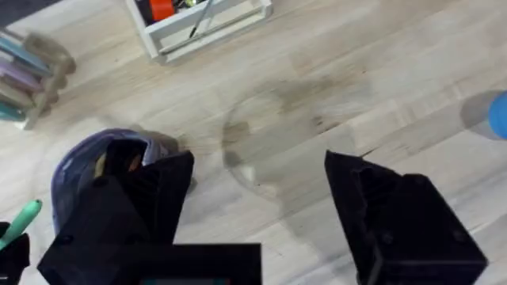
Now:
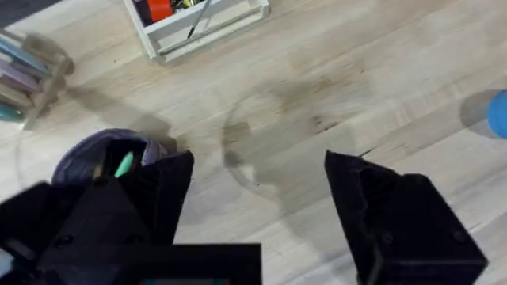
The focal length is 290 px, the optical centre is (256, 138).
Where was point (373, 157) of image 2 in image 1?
[374, 158]
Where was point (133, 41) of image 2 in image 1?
[134, 41]
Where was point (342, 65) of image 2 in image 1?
[344, 65]
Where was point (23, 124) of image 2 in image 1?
[24, 124]
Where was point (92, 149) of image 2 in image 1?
[93, 148]
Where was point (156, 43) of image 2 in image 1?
[158, 43]
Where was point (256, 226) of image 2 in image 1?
[257, 227]
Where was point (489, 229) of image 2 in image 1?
[490, 230]
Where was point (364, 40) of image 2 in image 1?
[366, 41]
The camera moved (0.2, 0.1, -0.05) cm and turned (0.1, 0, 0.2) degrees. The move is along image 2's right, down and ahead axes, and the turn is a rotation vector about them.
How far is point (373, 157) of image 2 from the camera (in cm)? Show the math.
Match in image 1: (374, 158)
Lens distortion: small
Corrected for the turn = (374, 158) rotated by (-0.1, 0, -0.2) degrees = (374, 158)
Shift in x = 374 - 373 = 1 px, too small to triangulate
Depth ≈ 44.0 cm
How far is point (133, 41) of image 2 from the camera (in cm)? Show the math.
Match in image 1: (134, 41)
Lens distortion: small
Corrected for the turn = (134, 41) rotated by (-0.1, 0, -0.2) degrees = (134, 42)
Shift in x = 134 - 133 = 1 px, too small to triangulate
Depth ≈ 44.6 cm
